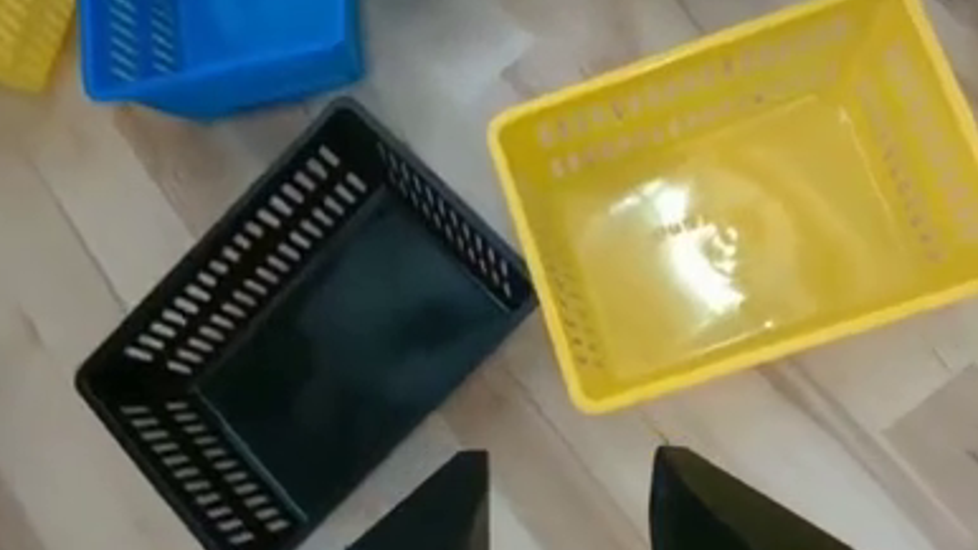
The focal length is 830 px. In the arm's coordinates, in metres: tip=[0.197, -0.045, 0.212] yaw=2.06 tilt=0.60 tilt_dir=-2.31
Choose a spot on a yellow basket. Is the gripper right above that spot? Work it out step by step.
Yellow basket: at (758, 201)
Spot straight below the gripper: (652, 504)
Offset right in the picture: about 0.047 m
Offset up in the picture: about 0.120 m
Picture right, in the arm's axes = (cos(yaw), sin(yaw)) = (cos(2.06), sin(2.06)) = (-0.470, 0.883)
Picture up, in the arm's axes = (-sin(yaw), cos(yaw)) = (-0.883, -0.470)
Move = offset right * picture right + offset up * picture up = 0.047 * (-0.470, 0.883) + 0.120 * (-0.883, -0.470) = (-0.128, -0.015) m
Goal = tip + move = (0.197, -0.045) + (-0.128, -0.015) = (0.069, -0.060) m
Distance to move = sqrt((-0.128)^2 + (-0.015)^2) = 0.129 m
Lined up (within 0.02 m)? 0.129 >= 0.02, so no
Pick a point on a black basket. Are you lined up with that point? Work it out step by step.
Black basket: at (348, 292)
Spot straight below the gripper: (652, 504)
Offset right in the picture: about -0.127 m
Offset up in the picture: about 0.090 m
Picture right, in the arm's axes = (cos(yaw), sin(yaw)) = (cos(2.06), sin(2.06)) = (-0.470, 0.883)
Picture up, in the arm's axes = (-sin(yaw), cos(yaw)) = (-0.883, -0.470)
Move = offset right * picture right + offset up * picture up = -0.127 * (-0.470, 0.883) + 0.090 * (-0.883, -0.470) = (-0.020, -0.154) m
Goal = tip + move = (0.197, -0.045) + (-0.020, -0.154) = (0.177, -0.199) m
Distance to move = sqrt((-0.020)^2 + (-0.154)^2) = 0.155 m
Lined up (within 0.02 m)? 0.155 >= 0.02, so no
